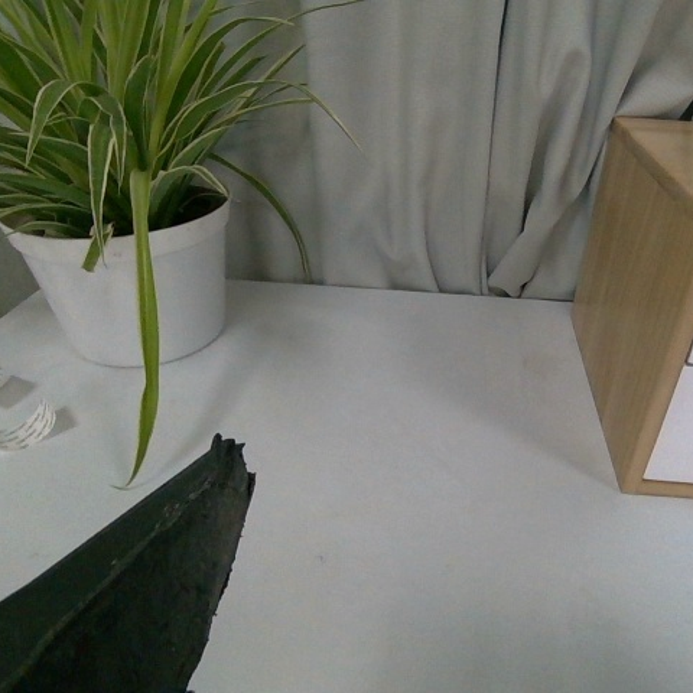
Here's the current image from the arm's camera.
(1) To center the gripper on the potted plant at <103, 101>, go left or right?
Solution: left
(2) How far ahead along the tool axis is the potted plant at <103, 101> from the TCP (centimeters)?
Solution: 27.3
